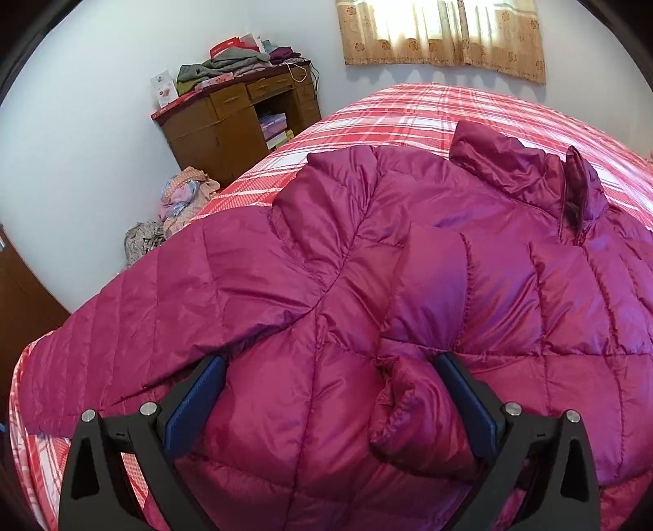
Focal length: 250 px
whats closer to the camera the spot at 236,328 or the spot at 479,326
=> The spot at 479,326.
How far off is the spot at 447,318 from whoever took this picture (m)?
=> Around 0.099 metres.
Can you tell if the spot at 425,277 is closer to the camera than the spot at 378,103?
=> Yes.
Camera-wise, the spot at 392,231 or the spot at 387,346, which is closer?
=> The spot at 387,346.
